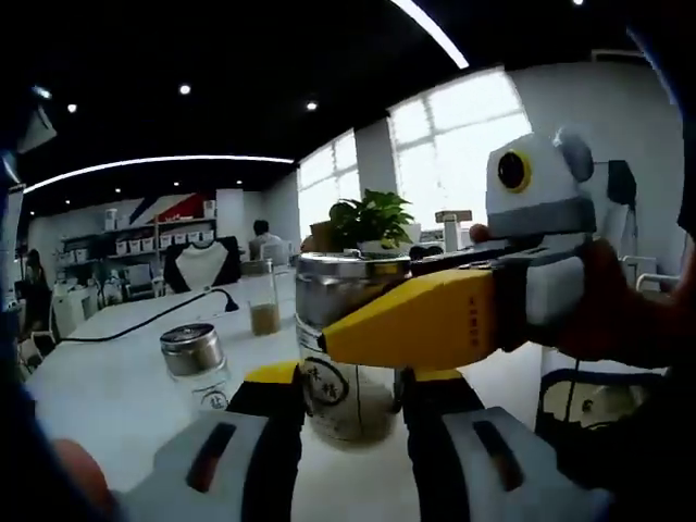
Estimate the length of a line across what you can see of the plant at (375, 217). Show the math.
Real size ≈ 37.5 cm
Edges: (331, 219), (412, 217)
Apparent size = √((412 - 331)² + (219 - 217)²) = 81 px
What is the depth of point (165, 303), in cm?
59.7
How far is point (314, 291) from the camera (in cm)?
7.1
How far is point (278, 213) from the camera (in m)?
4.886
